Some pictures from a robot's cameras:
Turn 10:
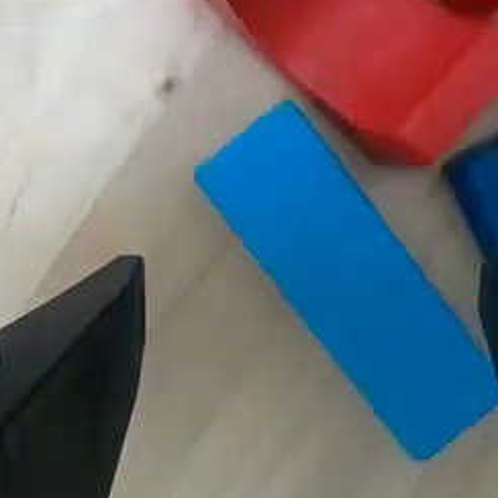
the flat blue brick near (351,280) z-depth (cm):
12.5
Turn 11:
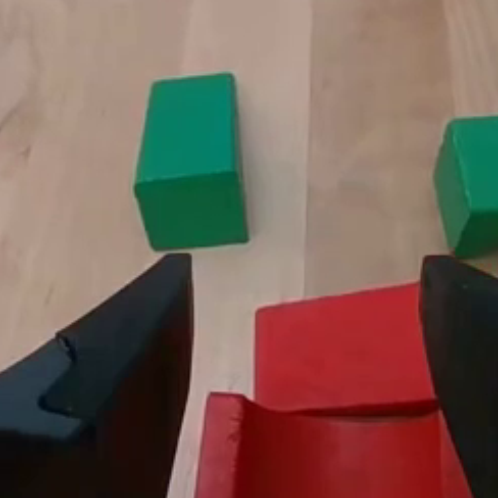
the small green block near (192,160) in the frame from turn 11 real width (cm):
2.9
